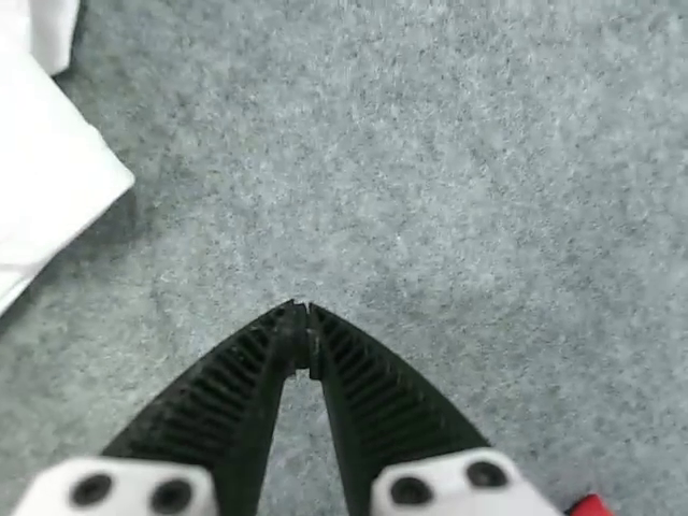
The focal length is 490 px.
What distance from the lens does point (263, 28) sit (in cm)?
15.1

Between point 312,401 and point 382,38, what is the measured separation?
0.124 metres

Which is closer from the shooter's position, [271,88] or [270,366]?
[270,366]

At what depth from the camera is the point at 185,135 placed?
0.153 meters

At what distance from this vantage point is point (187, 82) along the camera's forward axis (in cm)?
15.1

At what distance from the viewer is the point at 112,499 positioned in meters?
0.070

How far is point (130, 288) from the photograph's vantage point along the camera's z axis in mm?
158

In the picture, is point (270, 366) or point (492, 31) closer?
point (270, 366)

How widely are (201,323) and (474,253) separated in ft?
0.318

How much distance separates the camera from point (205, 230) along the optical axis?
0.158 m

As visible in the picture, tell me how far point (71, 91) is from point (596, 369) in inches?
8.06

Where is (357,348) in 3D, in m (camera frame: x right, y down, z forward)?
(0.004, 0.023, 0.116)

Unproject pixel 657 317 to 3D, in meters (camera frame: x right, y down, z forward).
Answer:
(0.122, 0.025, 0.188)

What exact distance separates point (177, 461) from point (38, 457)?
11.6 cm

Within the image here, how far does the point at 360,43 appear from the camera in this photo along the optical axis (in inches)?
6.13

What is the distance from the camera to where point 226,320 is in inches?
6.44

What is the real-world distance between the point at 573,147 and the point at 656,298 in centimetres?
6.8

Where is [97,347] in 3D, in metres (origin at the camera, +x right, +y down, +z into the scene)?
(-0.079, 0.031, 0.159)

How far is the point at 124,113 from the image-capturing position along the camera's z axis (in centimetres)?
15.0

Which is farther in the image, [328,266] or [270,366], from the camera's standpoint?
[328,266]

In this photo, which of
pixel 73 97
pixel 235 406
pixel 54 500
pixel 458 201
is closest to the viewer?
pixel 54 500

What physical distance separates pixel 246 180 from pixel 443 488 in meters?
0.112

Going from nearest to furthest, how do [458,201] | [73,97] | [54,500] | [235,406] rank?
[54,500] < [235,406] < [73,97] < [458,201]
